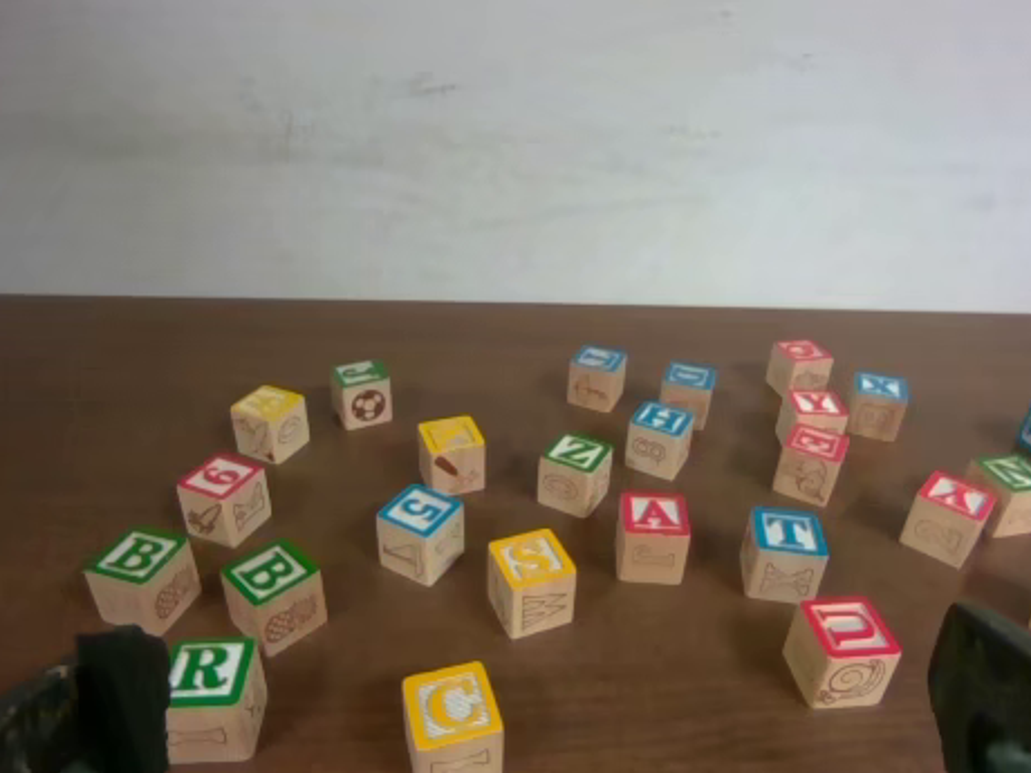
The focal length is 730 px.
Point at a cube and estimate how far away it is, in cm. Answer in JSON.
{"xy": [655, 538], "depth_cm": 33.0}
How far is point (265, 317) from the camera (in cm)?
58.1
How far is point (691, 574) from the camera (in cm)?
35.1
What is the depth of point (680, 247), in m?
0.603
